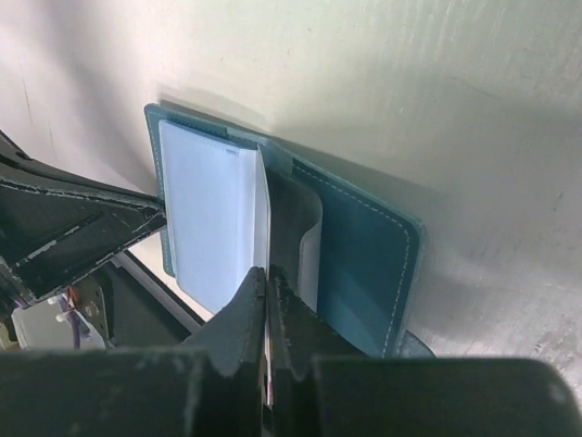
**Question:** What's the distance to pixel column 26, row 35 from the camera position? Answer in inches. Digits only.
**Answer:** 12

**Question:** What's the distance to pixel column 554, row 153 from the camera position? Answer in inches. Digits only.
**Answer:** 4

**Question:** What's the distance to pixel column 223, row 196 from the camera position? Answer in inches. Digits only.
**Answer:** 7

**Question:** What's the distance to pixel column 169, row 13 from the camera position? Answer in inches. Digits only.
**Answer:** 7

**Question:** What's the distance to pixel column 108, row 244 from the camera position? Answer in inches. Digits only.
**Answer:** 9

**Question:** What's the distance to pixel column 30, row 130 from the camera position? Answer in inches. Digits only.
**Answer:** 15

